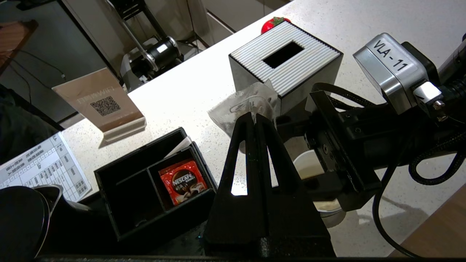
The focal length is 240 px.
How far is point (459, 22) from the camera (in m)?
0.591
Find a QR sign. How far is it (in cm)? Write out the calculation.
Location: (106, 106)
Opposite edges: (95, 110), (116, 102)
Apparent size = √((116 − 95)² + (110 − 102)²) = 22 px
Real size ≈ 4.6 cm
Depth = focal length × real size / apparent size = 240 × 4.6 / 22 = 50.2 cm
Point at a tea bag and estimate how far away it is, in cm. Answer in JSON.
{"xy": [243, 104], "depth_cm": 14.0}
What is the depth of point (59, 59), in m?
1.397
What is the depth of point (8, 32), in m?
0.931
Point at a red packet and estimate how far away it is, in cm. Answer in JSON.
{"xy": [184, 182], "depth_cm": 40.7}
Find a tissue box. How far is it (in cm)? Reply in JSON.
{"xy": [286, 54], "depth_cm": 40.6}
